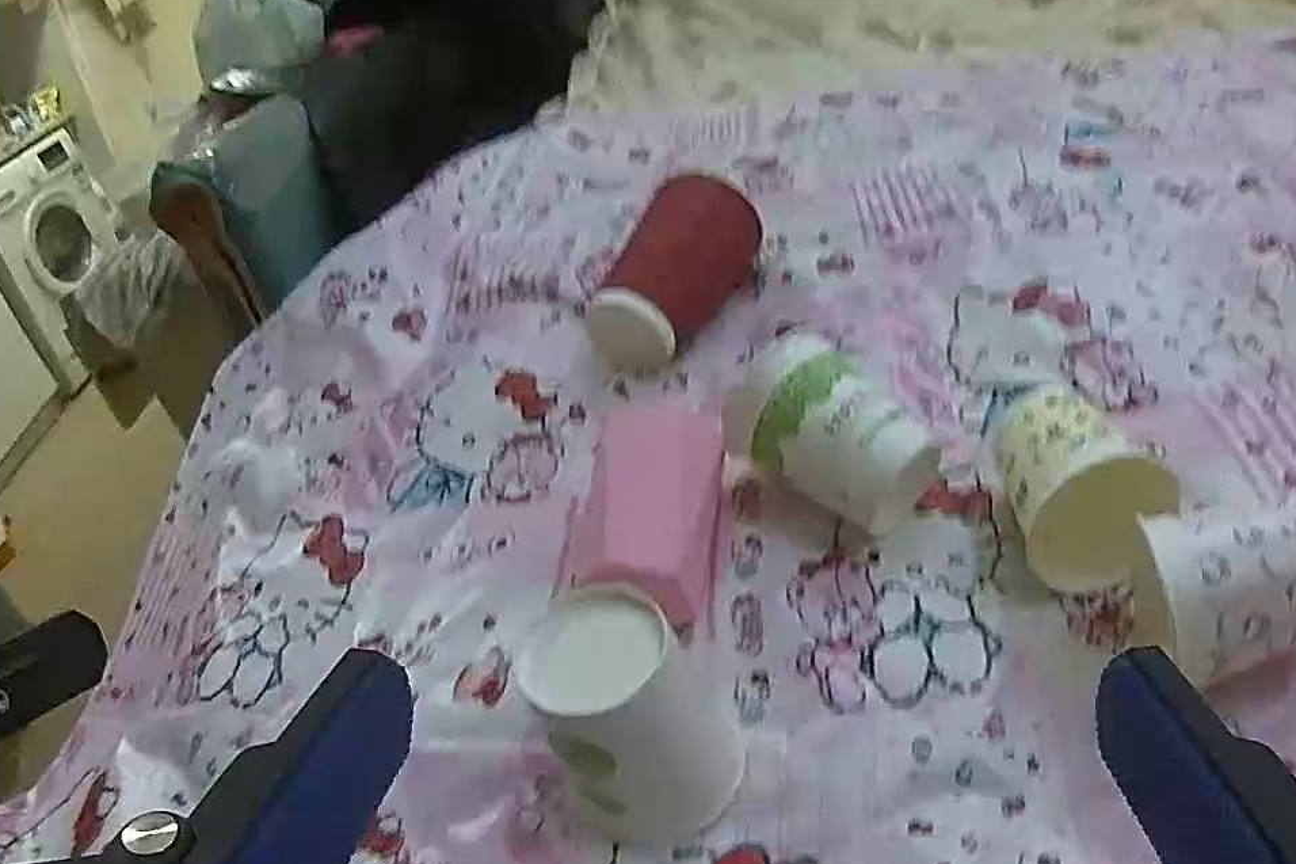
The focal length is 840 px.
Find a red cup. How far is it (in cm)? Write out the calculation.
Pixel: (685, 259)
Edges: (625, 246), (723, 304)
Size in pixels = √((723 − 625)² + (304 − 246)²) = 114 px
True size ≈ 7.4 cm
Depth = focal length × true size / size in pixels = 840 × 7.4 / 114 = 54.5 cm
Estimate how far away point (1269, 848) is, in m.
0.06
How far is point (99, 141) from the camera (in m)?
2.21
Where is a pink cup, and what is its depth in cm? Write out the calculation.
Pixel: (647, 522)
Edges: (585, 498), (716, 524)
Size in pixels = √((716 − 585)² + (524 − 498)²) = 134 px
True size ≈ 5.9 cm
Depth = focal length × true size / size in pixels = 840 × 5.9 / 134 = 37.0 cm
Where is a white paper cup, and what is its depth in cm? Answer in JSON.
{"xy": [647, 737], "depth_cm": 24.9}
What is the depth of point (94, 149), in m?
2.21
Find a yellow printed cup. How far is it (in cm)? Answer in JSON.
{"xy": [1083, 486], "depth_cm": 30.2}
